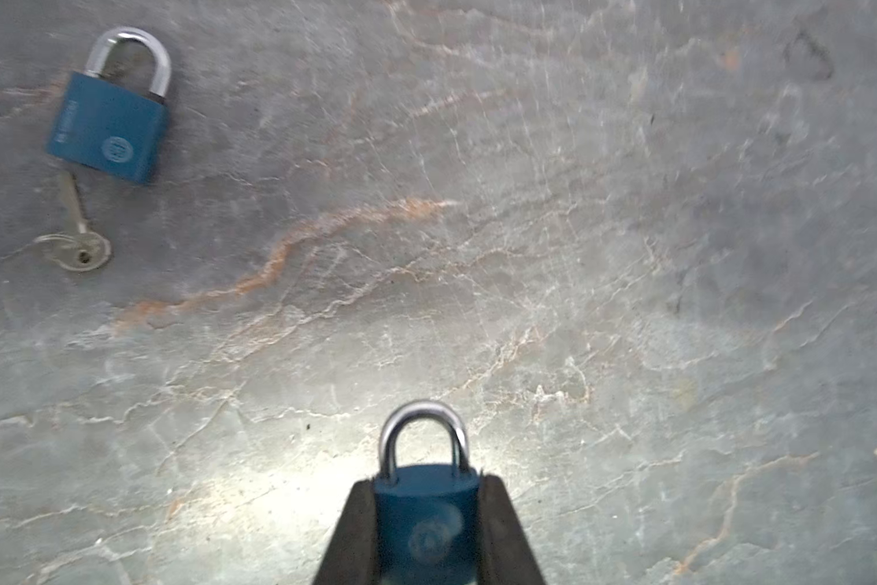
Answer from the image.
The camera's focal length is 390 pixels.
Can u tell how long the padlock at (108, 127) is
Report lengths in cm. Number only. 6.2
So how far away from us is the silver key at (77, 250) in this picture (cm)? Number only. 17.4
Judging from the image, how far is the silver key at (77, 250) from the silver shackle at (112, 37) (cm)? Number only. 9.0
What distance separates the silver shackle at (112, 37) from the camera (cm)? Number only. 17.5
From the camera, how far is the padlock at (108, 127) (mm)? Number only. 167
